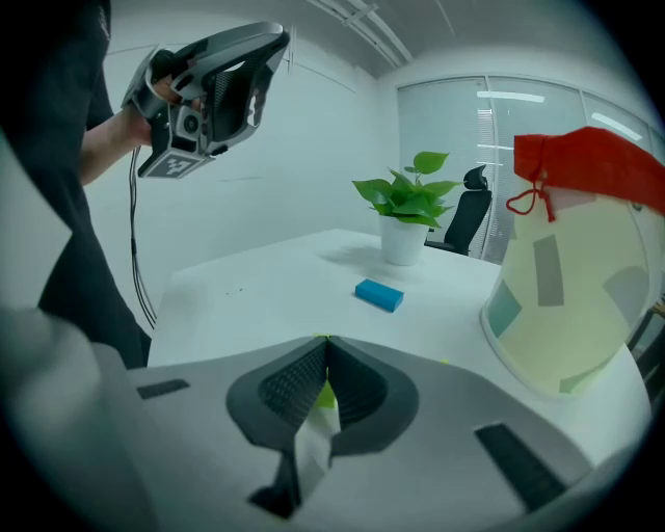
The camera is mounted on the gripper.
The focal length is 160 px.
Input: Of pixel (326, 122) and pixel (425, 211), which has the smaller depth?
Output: Pixel (425, 211), by the look of it.
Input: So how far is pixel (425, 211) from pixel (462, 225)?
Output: About 1188 mm apart.
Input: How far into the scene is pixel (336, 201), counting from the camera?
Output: Roughly 1502 mm.
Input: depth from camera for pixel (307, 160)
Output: It's roughly 1179 mm from the lens.
